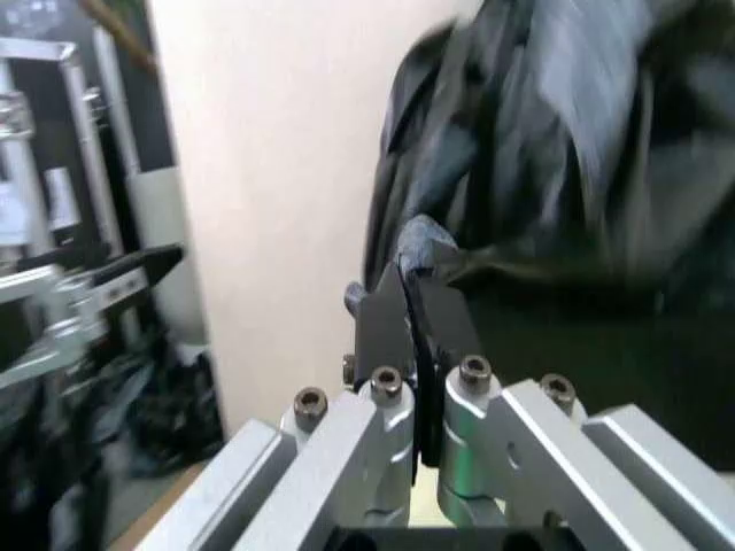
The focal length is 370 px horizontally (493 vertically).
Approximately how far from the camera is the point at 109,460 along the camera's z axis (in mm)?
884

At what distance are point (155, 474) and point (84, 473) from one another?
14.7cm

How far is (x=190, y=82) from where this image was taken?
0.627 m

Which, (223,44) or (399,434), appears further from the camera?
(223,44)

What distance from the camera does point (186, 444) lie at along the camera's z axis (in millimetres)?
857

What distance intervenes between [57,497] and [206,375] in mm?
396

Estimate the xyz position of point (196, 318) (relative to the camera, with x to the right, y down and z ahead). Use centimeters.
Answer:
(-47.5, 9.1, 106.5)

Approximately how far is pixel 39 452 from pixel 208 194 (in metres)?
0.469

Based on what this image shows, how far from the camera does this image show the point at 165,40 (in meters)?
0.631

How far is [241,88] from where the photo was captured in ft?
1.905

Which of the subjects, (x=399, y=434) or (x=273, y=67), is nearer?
(x=399, y=434)

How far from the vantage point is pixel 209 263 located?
0.707 metres

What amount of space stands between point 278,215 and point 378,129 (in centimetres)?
20.5

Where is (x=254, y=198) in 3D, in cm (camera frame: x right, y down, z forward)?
(-18.0, -9.7, 62.0)

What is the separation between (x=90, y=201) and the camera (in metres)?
0.940

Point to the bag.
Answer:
(551, 148)

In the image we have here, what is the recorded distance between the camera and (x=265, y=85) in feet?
1.832

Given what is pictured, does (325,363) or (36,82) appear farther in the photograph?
(36,82)
